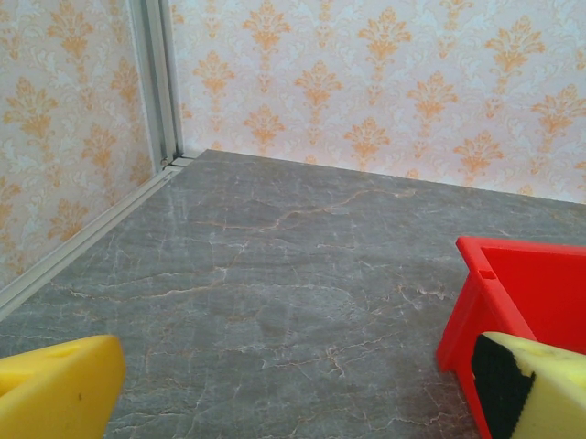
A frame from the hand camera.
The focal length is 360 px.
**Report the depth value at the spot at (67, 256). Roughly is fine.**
The spot at (67, 256) sits 12 in from the camera.

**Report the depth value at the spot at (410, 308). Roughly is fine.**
The spot at (410, 308) sits 11 in from the camera.

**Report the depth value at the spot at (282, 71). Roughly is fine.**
The spot at (282, 71) sits 18 in from the camera.

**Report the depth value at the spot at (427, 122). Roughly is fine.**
The spot at (427, 122) sits 18 in from the camera.

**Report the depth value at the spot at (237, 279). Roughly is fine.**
The spot at (237, 279) sits 11 in from the camera.

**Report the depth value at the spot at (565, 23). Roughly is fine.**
The spot at (565, 23) sits 15 in from the camera.

